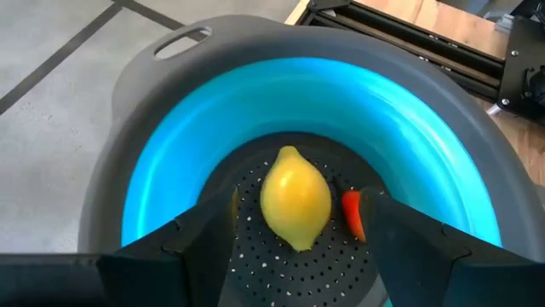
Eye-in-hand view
Q1. The blue bowl at pixel (171,162) - right of the hand or not?
A1. no

Q2. how far is the hand from the yellow lemon at pixel (295,199) at the finger tips
Answer in a sentence.
A2. The gap from the gripper tips to the yellow lemon at pixel (295,199) is around 4.4 cm.

Q3. From the fingertips, how far forward (along the gripper axis) is the blue bowl at pixel (171,162)? Answer in a sentence.
A3. Measured along the approach axis, the fingertips are short of the blue bowl at pixel (171,162) by 4.7 cm.

